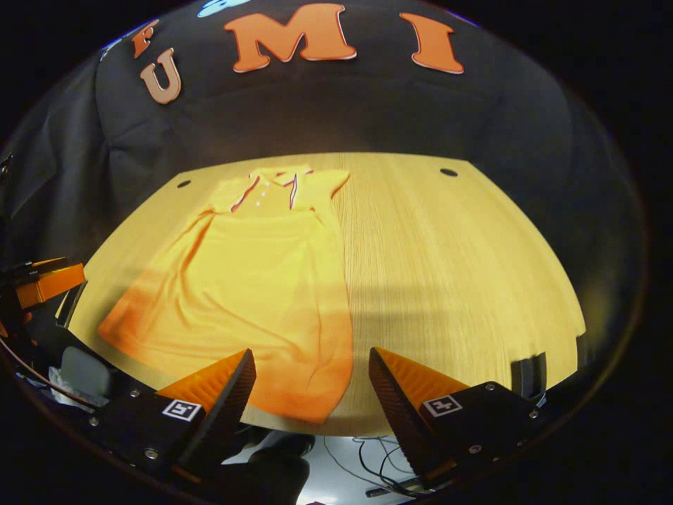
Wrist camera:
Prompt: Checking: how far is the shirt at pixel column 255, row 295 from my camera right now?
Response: 0.261 metres

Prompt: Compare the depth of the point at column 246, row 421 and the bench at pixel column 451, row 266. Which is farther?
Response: The bench at pixel column 451, row 266

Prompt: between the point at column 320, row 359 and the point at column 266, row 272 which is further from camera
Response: The point at column 266, row 272

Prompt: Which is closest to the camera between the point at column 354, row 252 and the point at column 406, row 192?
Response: The point at column 354, row 252

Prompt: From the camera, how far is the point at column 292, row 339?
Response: 0.218 metres

